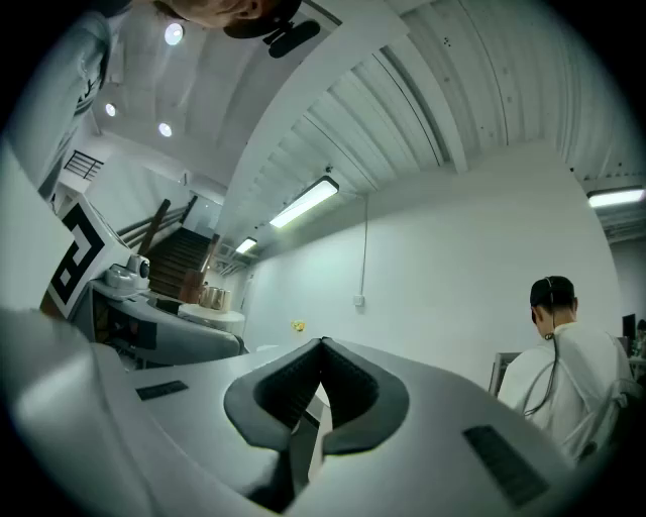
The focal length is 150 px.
Checking the spot at column 200, row 284 against the spot at column 256, row 290, the farther from the camera turns out to be the spot at column 256, row 290.
The spot at column 372, row 154 lies at a distance from the spot at column 216, row 275 of about 7.45 m.
Measured from the camera, the closer of the spot at column 216, row 275 and the spot at column 389, row 347 is the spot at column 389, row 347.
Checking the spot at column 399, row 323 against the spot at column 314, row 237, the one with less depth is the spot at column 399, row 323.
